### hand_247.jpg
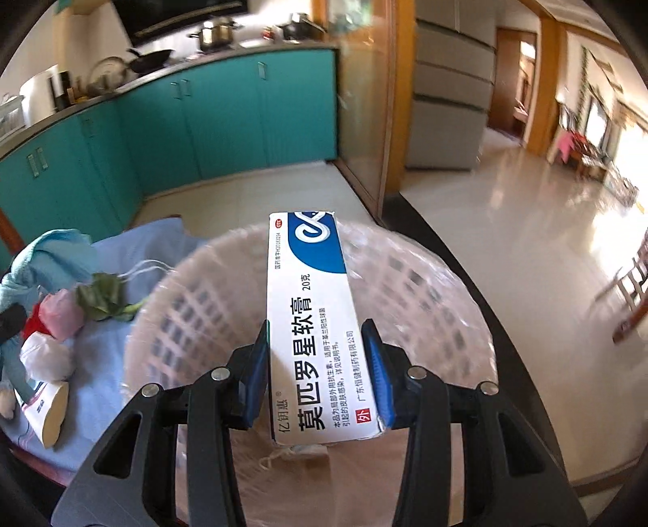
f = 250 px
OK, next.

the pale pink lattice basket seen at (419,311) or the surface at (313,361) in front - The surface at (313,361)
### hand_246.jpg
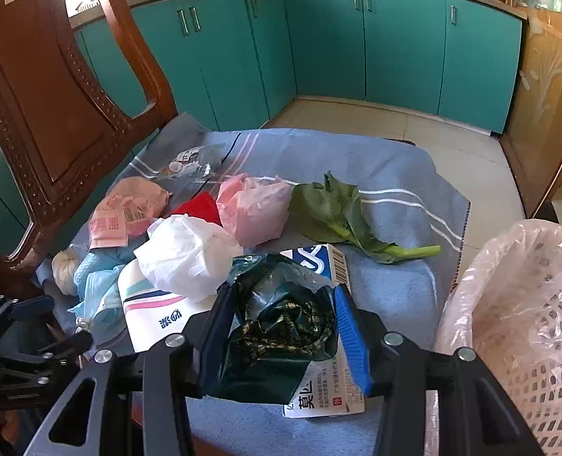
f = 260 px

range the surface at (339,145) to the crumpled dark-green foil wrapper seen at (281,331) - 270 mm
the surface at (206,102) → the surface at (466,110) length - 1305 mm
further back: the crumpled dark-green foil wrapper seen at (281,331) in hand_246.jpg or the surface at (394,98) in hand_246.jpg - The surface at (394,98) in hand_246.jpg
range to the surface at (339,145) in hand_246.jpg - 313 mm
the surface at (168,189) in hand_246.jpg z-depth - 341 mm
